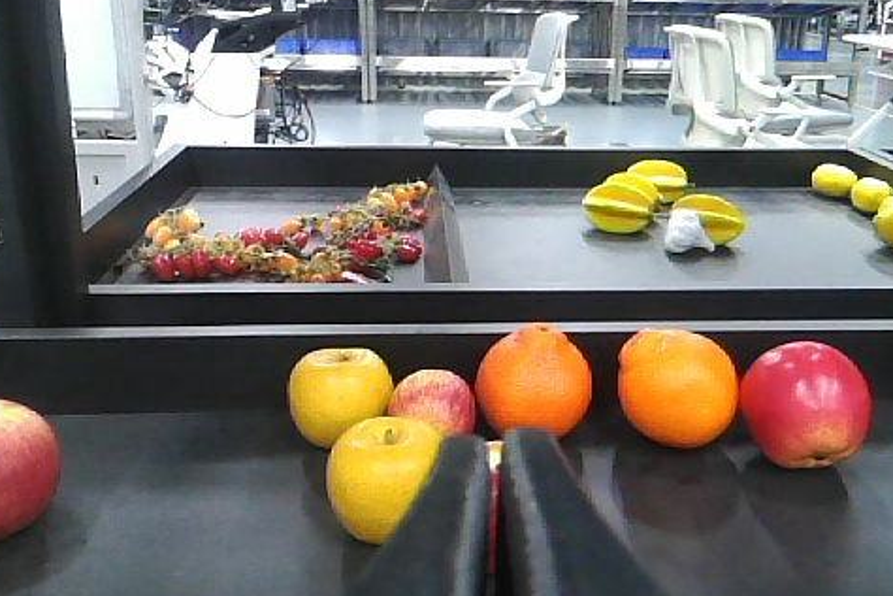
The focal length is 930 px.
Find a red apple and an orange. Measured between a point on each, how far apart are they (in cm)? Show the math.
Red apple: at (803, 395), depth ≈ 67.3 cm
Orange: at (677, 378), depth ≈ 69.9 cm
Offset in the image plane ≈ 8.6 cm
Depth offset = 69.9 − 67.3 = 2.6 cm
Total distance = √(offset in the image plane² + depth offset²) = √(8.6² + 2.6²) = 9.0 cm
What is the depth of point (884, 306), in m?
0.913
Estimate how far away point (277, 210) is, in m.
1.369
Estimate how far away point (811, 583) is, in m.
0.573
